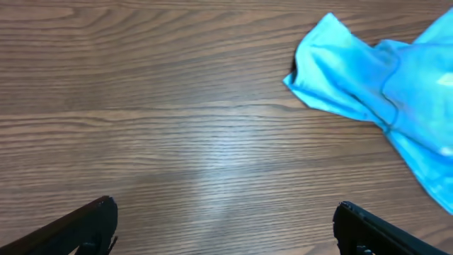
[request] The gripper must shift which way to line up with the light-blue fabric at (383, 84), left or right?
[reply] right
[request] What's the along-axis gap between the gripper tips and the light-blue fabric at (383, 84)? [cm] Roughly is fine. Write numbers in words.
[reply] twenty-one centimetres
